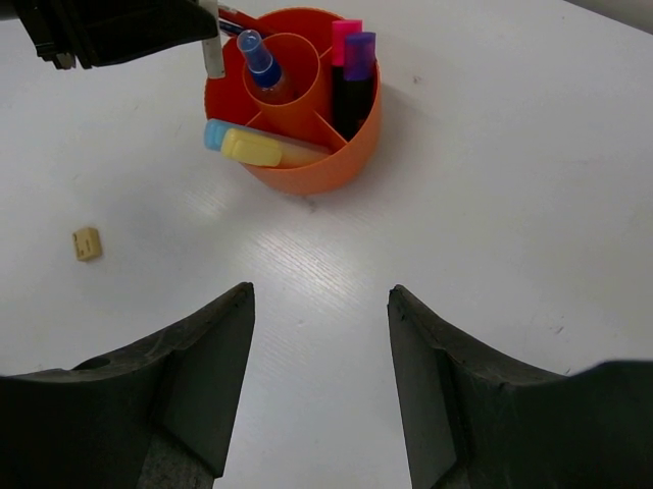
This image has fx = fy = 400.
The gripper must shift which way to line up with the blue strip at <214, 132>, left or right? left
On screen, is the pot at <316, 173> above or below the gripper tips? above
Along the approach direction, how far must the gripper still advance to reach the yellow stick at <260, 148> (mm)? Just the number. 169
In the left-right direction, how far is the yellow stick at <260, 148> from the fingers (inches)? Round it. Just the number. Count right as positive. -2
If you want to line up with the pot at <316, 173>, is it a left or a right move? left
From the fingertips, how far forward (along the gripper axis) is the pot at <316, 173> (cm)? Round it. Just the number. 17
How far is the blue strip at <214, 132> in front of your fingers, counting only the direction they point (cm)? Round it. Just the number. 18
